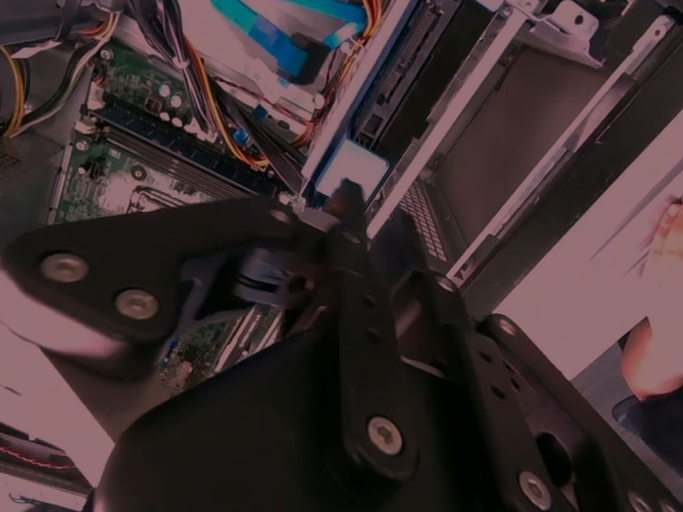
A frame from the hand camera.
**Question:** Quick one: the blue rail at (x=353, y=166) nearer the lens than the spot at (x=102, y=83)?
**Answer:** Yes.

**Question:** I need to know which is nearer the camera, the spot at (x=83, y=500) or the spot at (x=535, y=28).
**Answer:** The spot at (x=535, y=28).

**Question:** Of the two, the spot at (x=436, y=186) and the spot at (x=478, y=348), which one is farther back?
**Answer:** The spot at (x=436, y=186).

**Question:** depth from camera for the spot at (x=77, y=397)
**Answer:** 6.3 centimetres.

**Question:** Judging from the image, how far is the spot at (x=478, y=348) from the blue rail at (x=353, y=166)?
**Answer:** 10.8 centimetres.

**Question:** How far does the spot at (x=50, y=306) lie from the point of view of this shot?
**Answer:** 6.3 centimetres.

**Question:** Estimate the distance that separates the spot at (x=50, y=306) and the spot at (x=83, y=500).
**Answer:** 30.4 centimetres.

